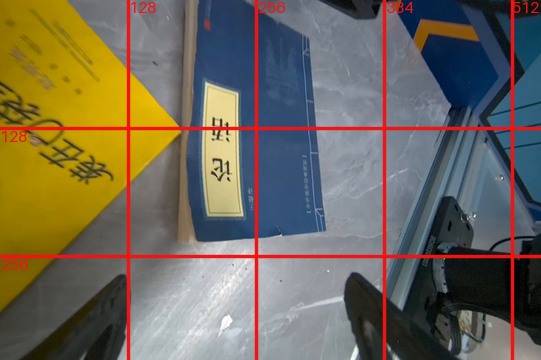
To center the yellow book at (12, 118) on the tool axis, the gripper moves 11.6 cm to the left and 5.3 cm up.
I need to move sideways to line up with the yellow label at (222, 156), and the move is 1.0 cm to the left.
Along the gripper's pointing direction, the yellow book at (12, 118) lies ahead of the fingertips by 5.4 cm.
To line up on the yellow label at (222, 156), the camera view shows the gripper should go up.
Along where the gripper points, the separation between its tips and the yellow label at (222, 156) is 9.0 cm.
